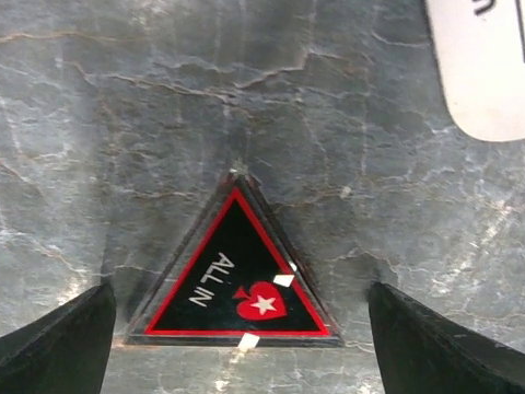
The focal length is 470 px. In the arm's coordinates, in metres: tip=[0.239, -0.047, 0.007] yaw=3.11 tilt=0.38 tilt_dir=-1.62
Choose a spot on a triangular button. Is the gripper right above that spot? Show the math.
Triangular button: at (232, 290)
Going straight down, the gripper lands at: (241, 297)
Offset right in the image ~ -0.003 m
Offset up in the image ~ 0.005 m
Image right, in the arm's axes = (cos(yaw), sin(yaw)) = (cos(3.11), sin(3.11)) = (-1.000, 0.032)
Image up, in the arm's axes = (-sin(yaw), cos(yaw)) = (-0.032, -1.000)
Move = offset right * image right + offset up * image up = -0.003 * (-1.000, 0.032) + 0.005 * (-0.032, -1.000) = (0.003, -0.005) m
Target = tip + move = (0.239, -0.047) + (0.003, -0.005) = (0.242, -0.052) m
Length of the move = sqrt(0.003**2 + (-0.005)**2) = 0.006 m
Lined up (within 0.02 m)? 0.006 < 0.02, so yes
